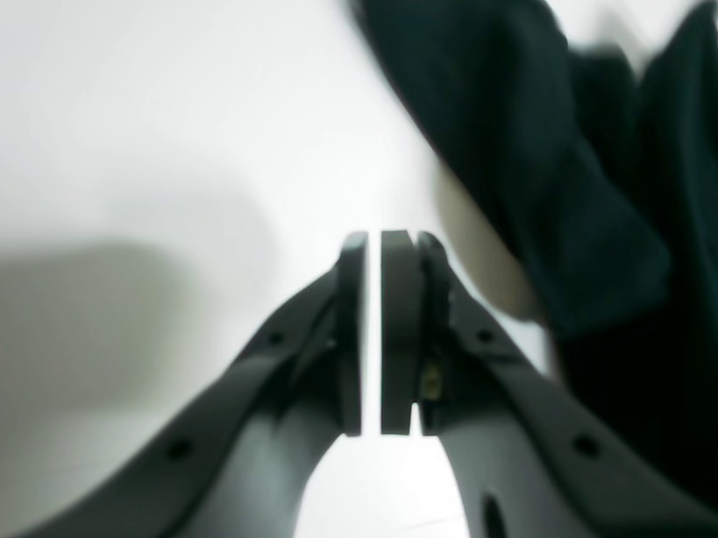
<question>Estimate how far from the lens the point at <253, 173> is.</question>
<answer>0.166 m.</answer>
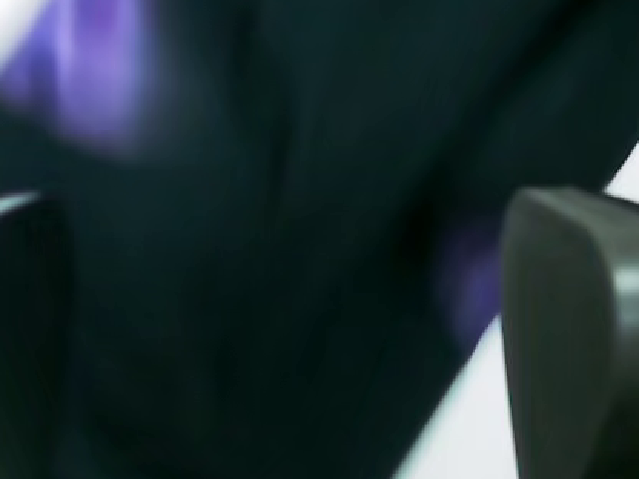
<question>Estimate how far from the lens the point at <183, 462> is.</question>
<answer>0.213 m.</answer>
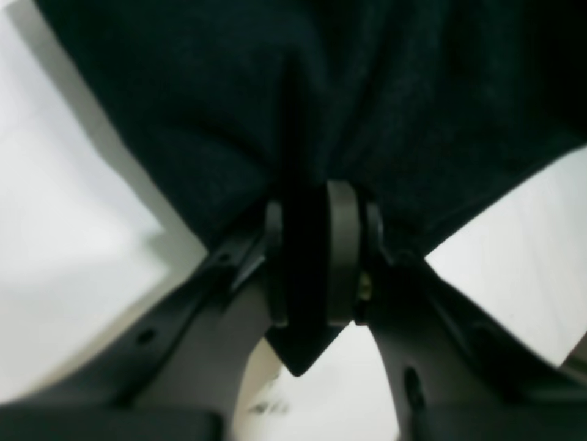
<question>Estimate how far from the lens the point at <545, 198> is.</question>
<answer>0.145 m.</answer>
